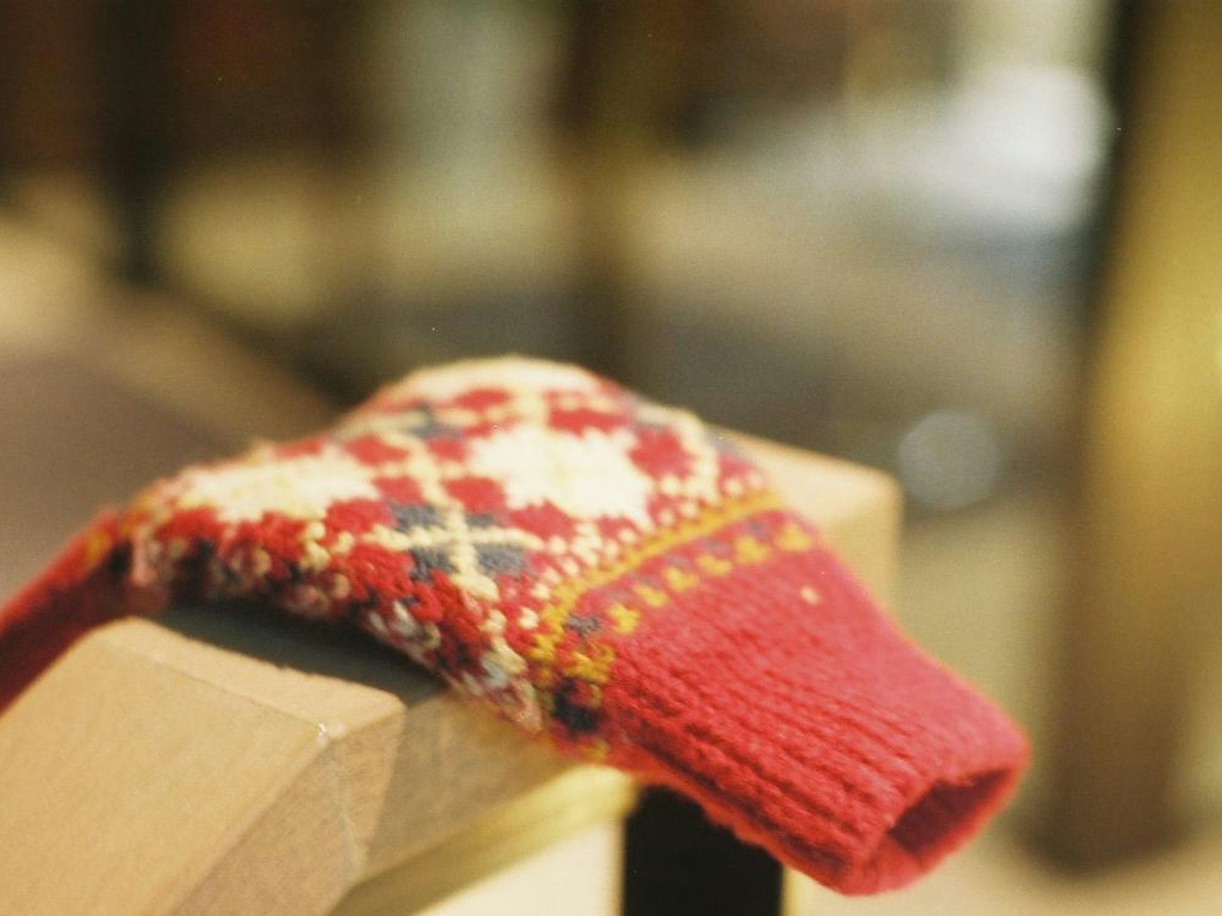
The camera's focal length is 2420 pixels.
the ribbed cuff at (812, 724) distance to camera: 358 millimeters
